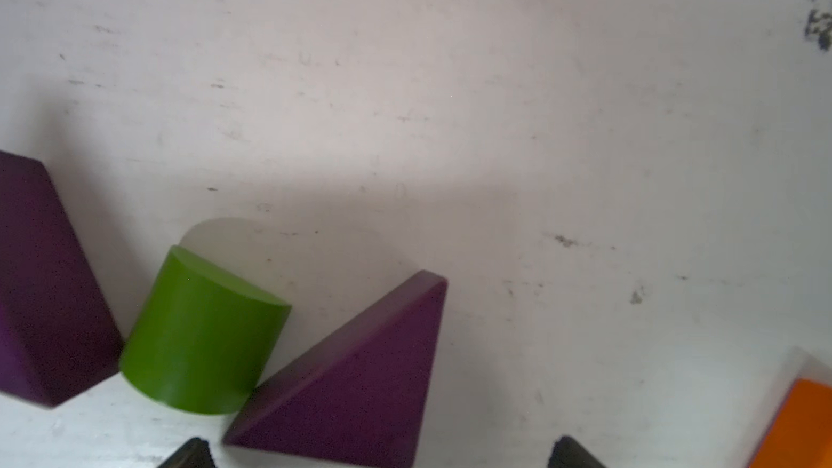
The approach depth from the fingertips to the green cylinder at (205, 329) is about 0.007 meters.
Measured sideways from the fingers, the position of the green cylinder at (205, 329) is 0.043 meters to the left.
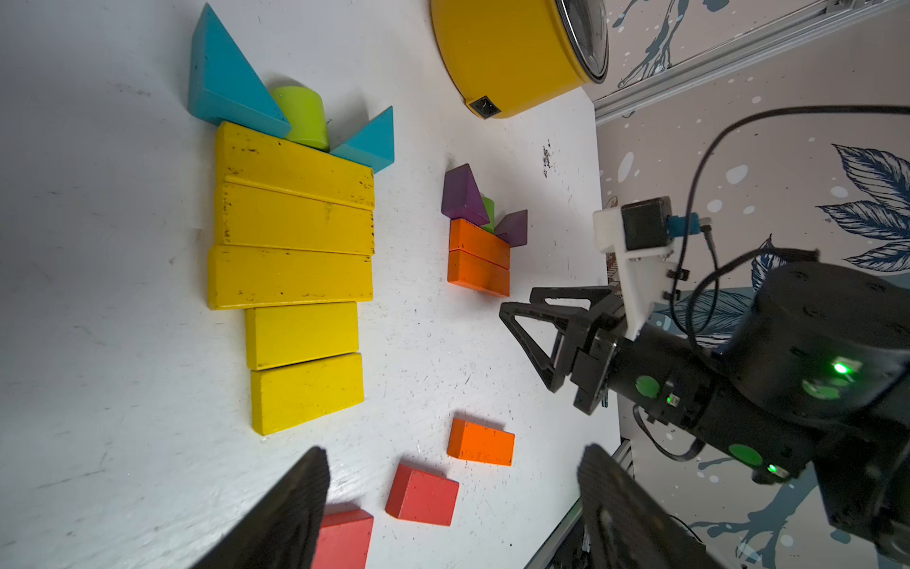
The approach depth from the fingertips to the green cylinder is about 0.148 meters.
Measured sideways from the fingers, the position of the green cylinder is 0.090 meters to the left.
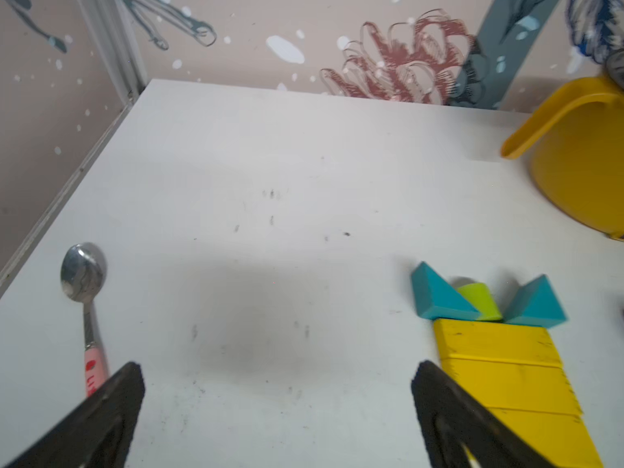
The approach depth from the fingertips to the spoon at (83, 271) is about 0.141 meters.
Measured sideways from the fingers, the position of the spoon at (83, 271) is 0.176 meters to the left.
